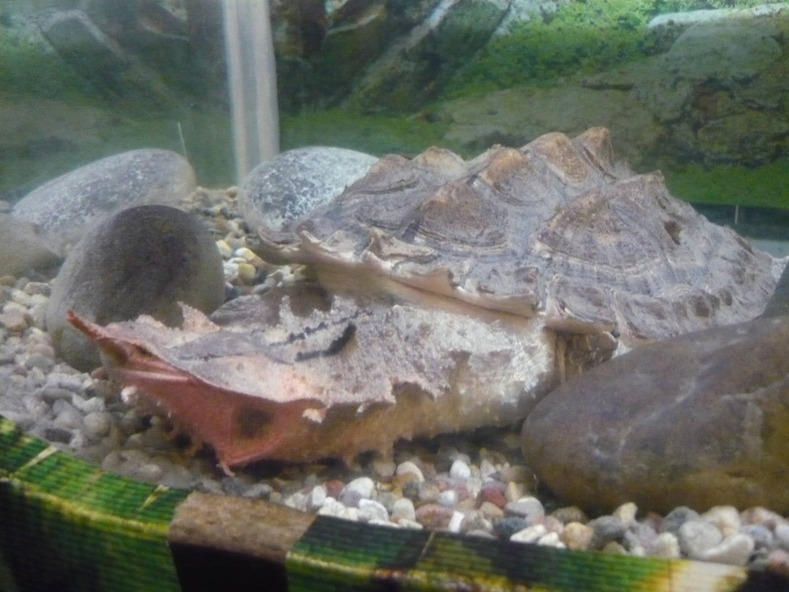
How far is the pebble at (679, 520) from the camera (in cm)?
41.2
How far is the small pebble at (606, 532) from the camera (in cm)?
40.1
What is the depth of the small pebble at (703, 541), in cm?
39.7
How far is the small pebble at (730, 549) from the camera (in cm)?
39.0
